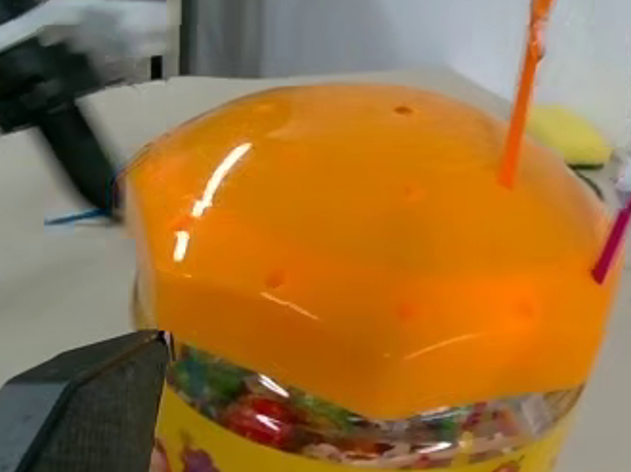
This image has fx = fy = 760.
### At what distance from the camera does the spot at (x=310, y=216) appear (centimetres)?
17.8 centimetres

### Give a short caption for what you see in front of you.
Orange-lidded jar on a pale table

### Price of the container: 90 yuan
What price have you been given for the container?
The container's price is 90 yuan.

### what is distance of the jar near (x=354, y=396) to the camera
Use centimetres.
16.6 centimetres

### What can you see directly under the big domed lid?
A clear container with colourful contents and a yellow label is under the lid.

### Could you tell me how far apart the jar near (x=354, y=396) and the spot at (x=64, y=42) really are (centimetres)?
29.6 centimetres

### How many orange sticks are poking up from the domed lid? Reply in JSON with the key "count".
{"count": 1}

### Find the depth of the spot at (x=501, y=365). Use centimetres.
16.8 centimetres

